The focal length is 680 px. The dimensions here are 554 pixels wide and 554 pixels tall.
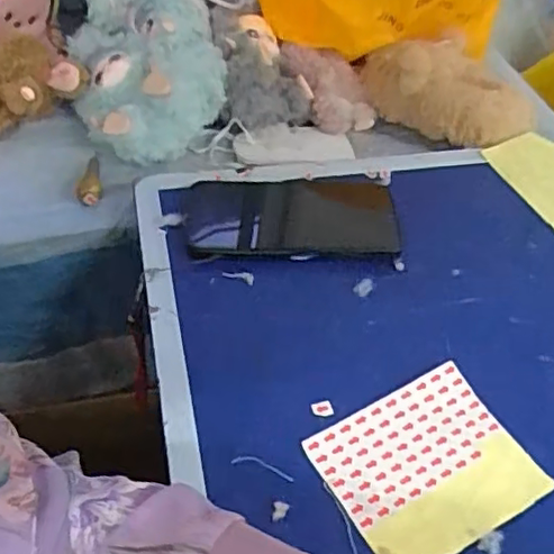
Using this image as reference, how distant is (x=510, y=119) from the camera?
25.42 inches

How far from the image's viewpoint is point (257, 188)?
55.5cm

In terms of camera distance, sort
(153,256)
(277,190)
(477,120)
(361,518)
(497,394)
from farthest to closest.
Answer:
(477,120) → (277,190) → (153,256) → (497,394) → (361,518)

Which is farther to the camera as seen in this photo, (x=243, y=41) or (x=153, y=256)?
(x=243, y=41)

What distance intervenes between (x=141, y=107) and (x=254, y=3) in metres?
0.190

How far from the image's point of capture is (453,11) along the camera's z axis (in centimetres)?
67.0

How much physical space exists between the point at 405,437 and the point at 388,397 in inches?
1.10

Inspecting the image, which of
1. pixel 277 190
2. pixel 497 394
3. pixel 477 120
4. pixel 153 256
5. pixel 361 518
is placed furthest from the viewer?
pixel 477 120

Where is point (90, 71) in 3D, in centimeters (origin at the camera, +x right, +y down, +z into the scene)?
(-16.8, -18.5, 61.1)

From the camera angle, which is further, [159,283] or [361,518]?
[159,283]

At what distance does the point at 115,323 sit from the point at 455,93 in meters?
0.374

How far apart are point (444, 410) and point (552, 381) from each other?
0.084 m

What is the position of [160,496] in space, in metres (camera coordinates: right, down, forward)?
(-0.057, 0.106, 0.328)

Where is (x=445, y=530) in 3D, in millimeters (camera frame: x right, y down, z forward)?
(95, 144, 386)

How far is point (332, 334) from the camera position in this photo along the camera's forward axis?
0.475 m

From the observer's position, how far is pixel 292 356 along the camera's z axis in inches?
18.14

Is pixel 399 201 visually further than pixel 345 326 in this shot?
Yes

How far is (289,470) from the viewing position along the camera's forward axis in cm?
40.7

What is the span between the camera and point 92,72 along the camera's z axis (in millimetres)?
610

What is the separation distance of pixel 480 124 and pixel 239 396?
353 mm

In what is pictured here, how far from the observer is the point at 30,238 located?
0.544m

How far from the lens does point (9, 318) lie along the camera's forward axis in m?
0.604

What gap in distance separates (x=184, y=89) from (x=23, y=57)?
15.3cm
